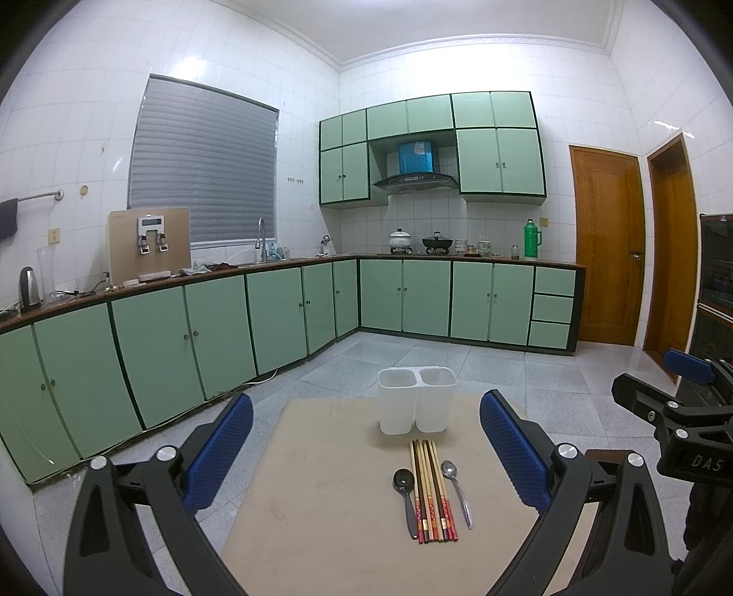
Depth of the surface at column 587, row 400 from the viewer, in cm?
Roughly 131.1 cm from the viewpoint.
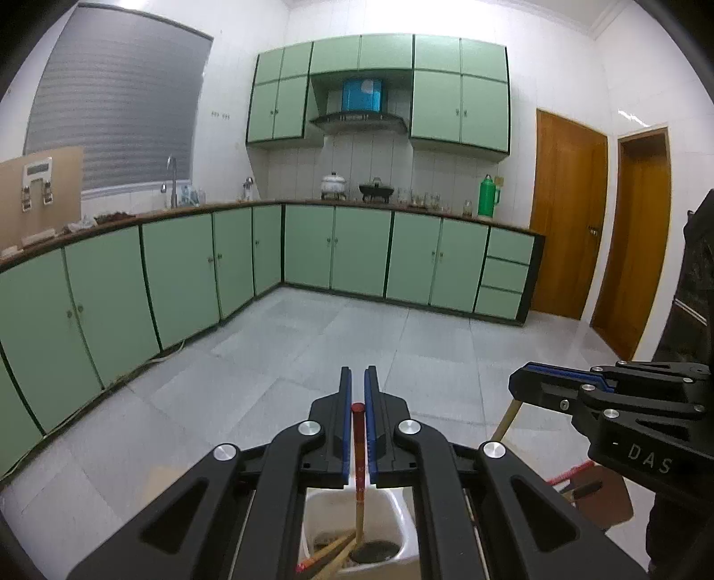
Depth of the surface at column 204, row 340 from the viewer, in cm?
Roughly 148.3 cm from the viewpoint.
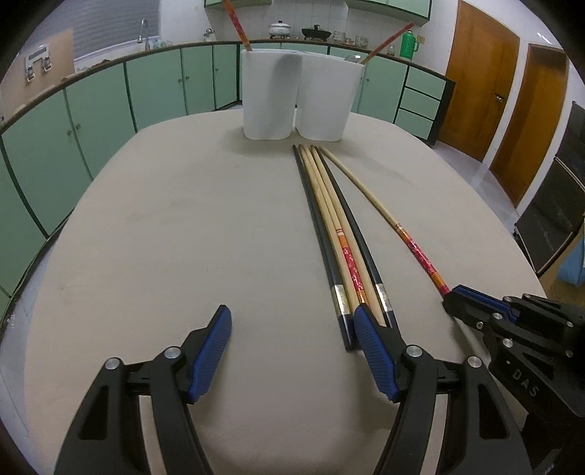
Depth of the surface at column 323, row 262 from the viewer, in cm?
Roughly 15.1 cm from the viewpoint.
